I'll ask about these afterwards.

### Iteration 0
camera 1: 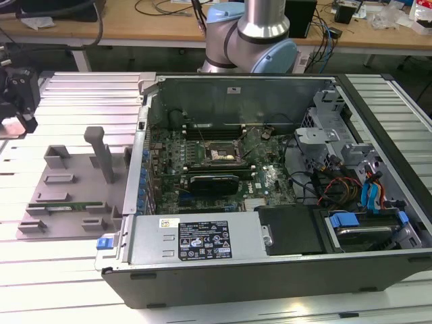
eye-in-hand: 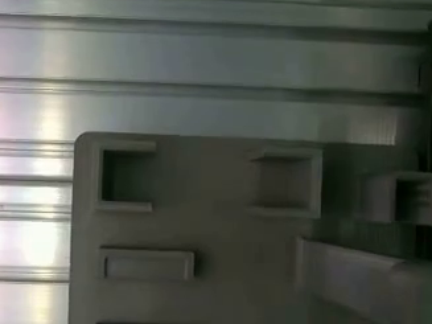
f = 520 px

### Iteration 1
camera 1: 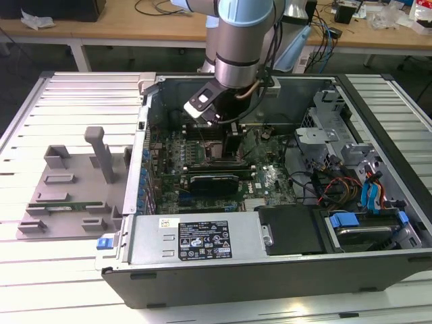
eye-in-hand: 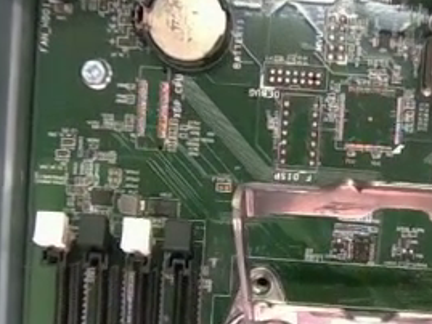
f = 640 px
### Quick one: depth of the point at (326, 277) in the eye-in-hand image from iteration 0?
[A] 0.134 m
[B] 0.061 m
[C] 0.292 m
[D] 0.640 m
C

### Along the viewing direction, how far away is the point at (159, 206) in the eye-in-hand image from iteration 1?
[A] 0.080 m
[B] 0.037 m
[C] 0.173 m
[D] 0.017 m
C

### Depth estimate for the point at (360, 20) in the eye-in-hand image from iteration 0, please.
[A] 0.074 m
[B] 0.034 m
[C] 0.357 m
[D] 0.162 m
C

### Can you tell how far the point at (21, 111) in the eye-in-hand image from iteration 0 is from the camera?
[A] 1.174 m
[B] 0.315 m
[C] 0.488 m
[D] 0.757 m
B

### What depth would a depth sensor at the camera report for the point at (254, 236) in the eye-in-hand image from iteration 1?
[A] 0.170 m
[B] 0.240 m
A

